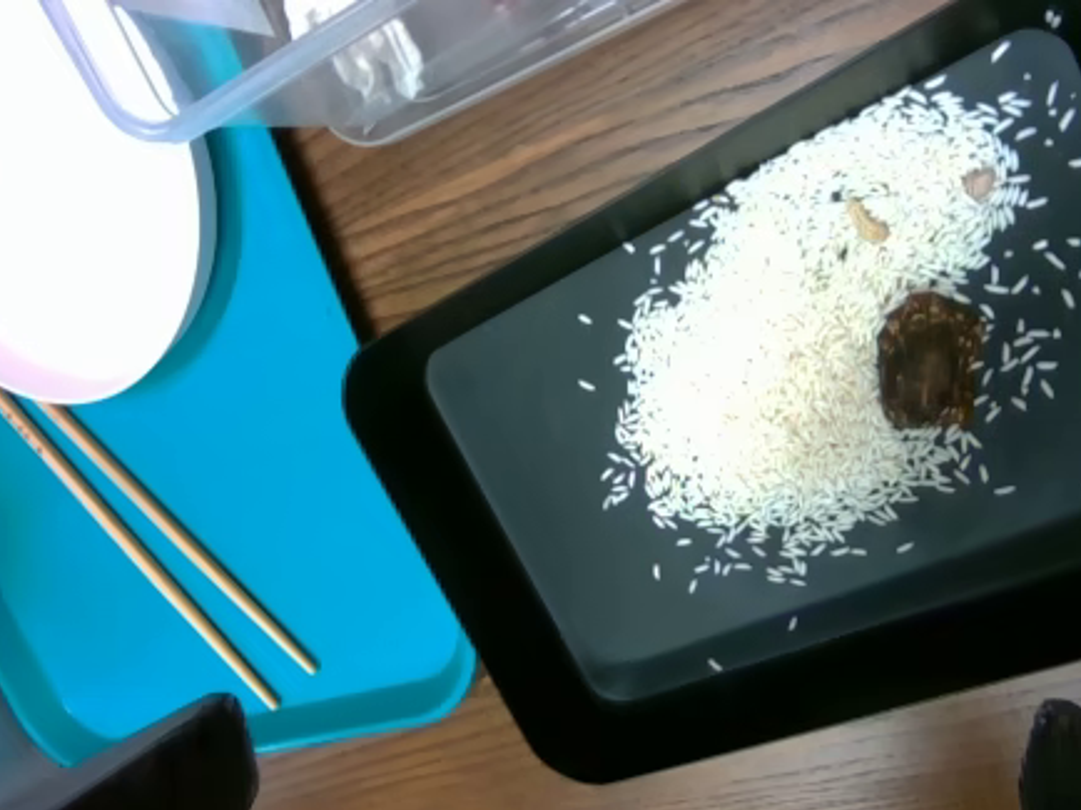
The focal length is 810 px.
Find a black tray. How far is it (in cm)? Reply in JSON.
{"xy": [1047, 576], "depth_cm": 27.4}
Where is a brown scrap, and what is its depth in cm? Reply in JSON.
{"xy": [930, 337], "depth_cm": 25.6}
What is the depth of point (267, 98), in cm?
20.8
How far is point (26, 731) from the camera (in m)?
0.442
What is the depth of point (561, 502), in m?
0.319
